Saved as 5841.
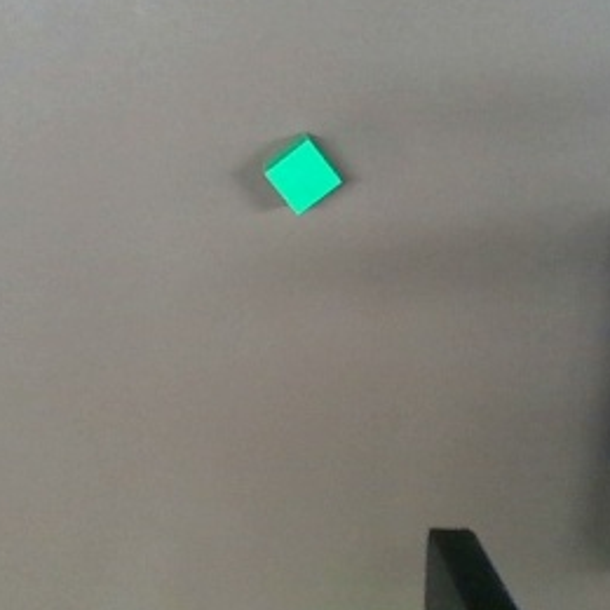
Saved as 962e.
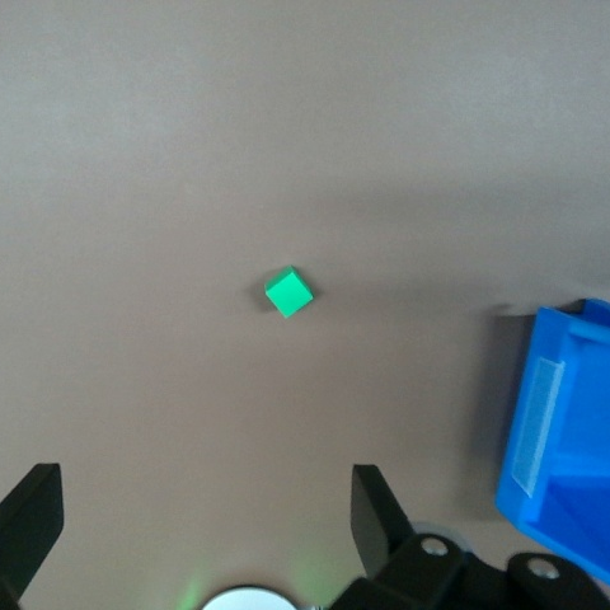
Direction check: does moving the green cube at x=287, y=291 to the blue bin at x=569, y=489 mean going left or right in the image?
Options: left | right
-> right
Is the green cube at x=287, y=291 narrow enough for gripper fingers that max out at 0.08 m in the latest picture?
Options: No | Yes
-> Yes
